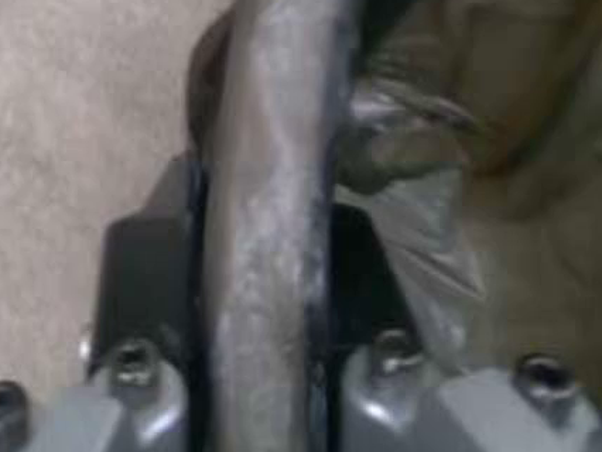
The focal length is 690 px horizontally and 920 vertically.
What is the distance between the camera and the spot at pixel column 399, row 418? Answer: About 9.6 cm
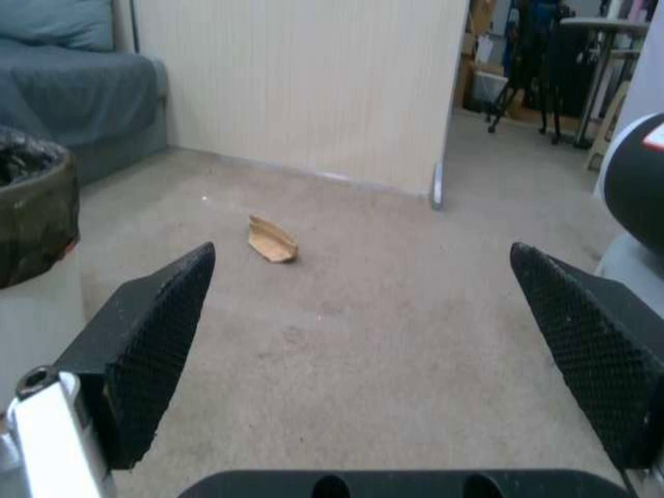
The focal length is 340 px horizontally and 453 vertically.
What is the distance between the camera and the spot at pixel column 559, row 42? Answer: About 301.7 cm
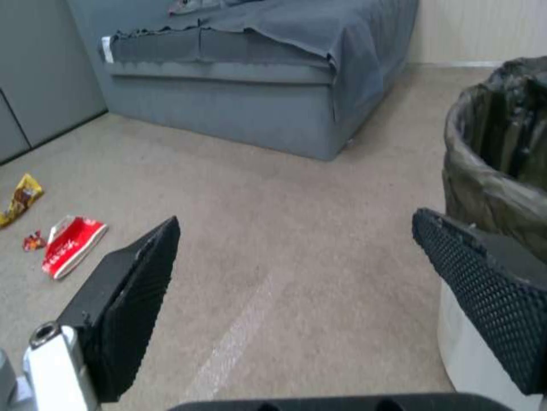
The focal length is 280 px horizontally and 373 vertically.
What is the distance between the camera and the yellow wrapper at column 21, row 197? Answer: About 91.7 cm
